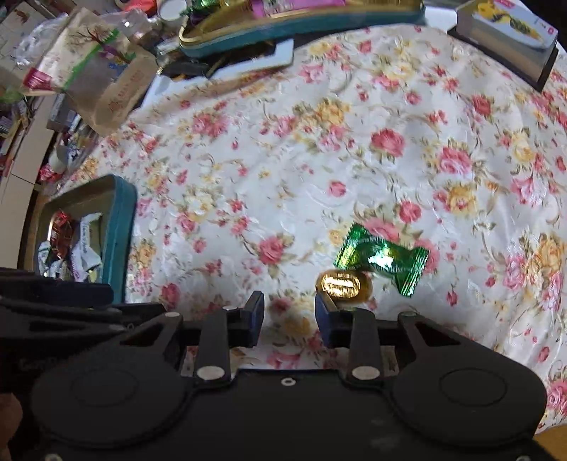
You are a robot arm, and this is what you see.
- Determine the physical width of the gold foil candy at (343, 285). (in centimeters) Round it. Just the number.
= 2
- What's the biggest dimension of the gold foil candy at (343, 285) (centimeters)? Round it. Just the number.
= 4
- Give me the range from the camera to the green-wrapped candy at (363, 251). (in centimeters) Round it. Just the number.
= 17
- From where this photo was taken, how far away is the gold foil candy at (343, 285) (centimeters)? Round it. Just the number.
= 17
